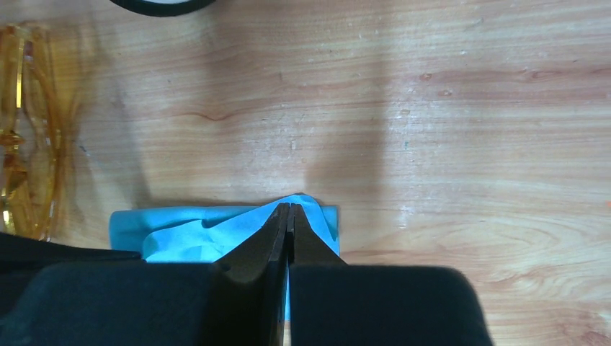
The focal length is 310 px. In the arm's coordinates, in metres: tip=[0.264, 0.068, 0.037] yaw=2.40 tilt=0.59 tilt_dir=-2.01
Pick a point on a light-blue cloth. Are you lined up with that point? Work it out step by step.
Light-blue cloth: at (181, 234)
Going straight down, the gripper lands at: (300, 194)
Error right in the picture: about -0.073 m
Error up in the picture: about -0.030 m
Picture right, in the arm's axes = (cos(yaw), sin(yaw)) = (cos(2.40), sin(2.40)) = (-0.737, 0.675)
Picture up, in the arm's axes = (-sin(yaw), cos(yaw)) = (-0.675, -0.737)
Move = error right * picture right + error up * picture up = -0.073 * (-0.737, 0.675) + (-0.030) * (-0.675, -0.737) = (0.074, -0.027) m
Target = tip + move = (0.264, 0.068) + (0.074, -0.027) = (0.338, 0.041) m
Length of the move = sqrt(0.074^2 + (-0.027)^2) = 0.079 m
Lined up (within 0.02 m)? 0.079 >= 0.02, so no
